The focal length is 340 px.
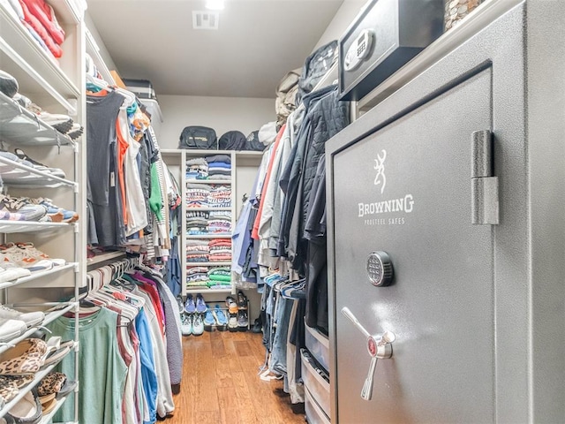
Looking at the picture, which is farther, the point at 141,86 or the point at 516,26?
the point at 141,86

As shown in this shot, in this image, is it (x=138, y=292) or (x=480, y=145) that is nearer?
(x=480, y=145)

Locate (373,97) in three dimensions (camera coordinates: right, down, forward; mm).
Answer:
(310, -388, 1166)

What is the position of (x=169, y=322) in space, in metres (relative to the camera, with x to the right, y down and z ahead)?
(-0.76, 0.74, 2.30)

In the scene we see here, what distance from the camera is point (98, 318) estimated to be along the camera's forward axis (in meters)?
1.56

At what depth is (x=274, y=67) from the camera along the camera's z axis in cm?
316

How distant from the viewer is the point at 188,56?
291 centimetres

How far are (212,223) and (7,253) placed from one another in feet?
8.58

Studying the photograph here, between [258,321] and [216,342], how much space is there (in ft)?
1.84

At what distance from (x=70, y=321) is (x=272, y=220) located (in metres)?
1.02

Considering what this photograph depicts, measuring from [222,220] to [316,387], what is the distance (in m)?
2.41

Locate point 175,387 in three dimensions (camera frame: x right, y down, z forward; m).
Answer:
(-0.70, 1.15, 2.25)

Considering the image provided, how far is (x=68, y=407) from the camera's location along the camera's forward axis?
1.44 meters

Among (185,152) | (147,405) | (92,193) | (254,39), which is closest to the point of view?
(92,193)

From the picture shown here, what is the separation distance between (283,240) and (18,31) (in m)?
1.20

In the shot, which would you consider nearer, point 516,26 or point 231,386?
point 516,26

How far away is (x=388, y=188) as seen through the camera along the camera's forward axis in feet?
2.16

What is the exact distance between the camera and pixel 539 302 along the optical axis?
374 mm

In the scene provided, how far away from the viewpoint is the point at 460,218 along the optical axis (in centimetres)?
48

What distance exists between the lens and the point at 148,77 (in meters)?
3.31

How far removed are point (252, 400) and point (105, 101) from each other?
190 centimetres

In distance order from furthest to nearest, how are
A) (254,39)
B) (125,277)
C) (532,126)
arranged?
(254,39)
(125,277)
(532,126)

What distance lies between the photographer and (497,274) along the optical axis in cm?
42
